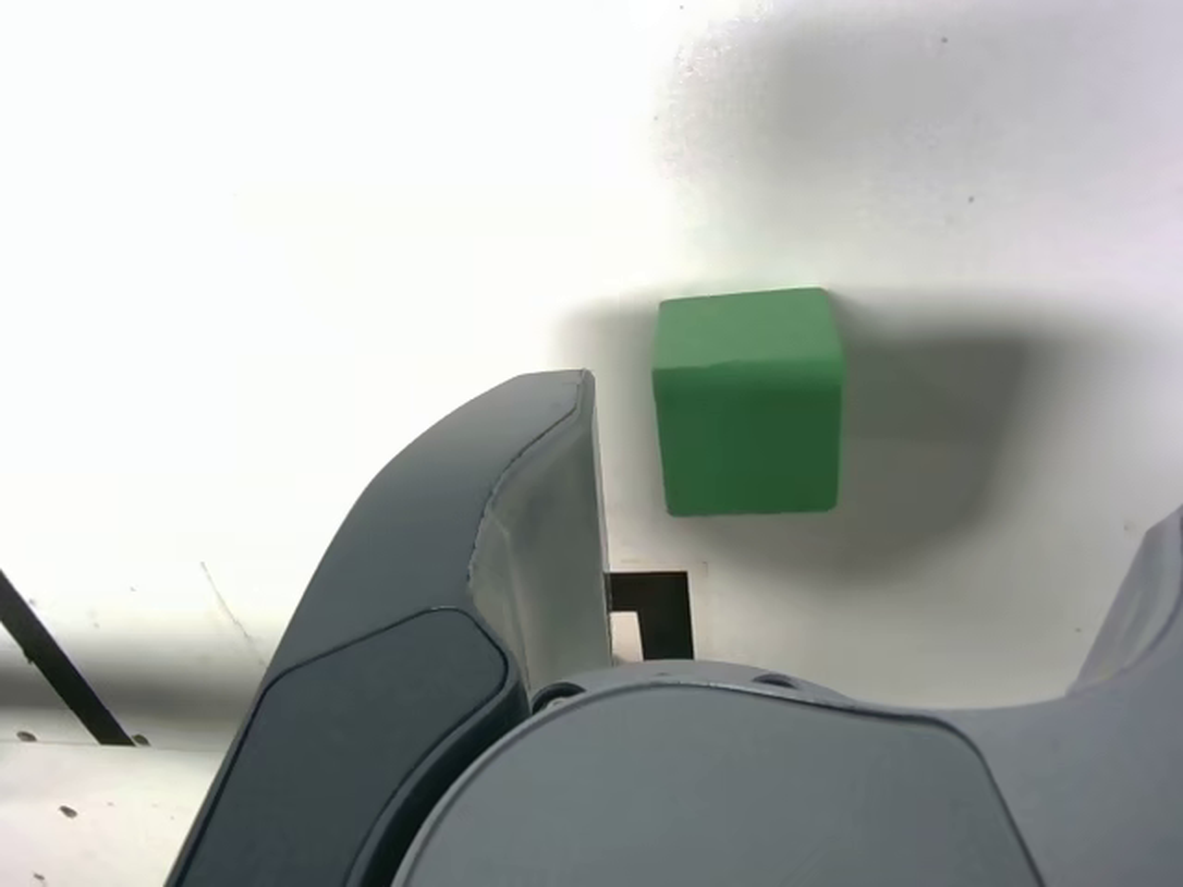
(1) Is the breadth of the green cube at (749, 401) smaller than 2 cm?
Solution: no
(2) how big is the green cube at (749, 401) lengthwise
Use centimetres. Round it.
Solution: 5 cm or so.
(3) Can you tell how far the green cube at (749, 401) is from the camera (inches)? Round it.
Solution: Depth: 6 in.
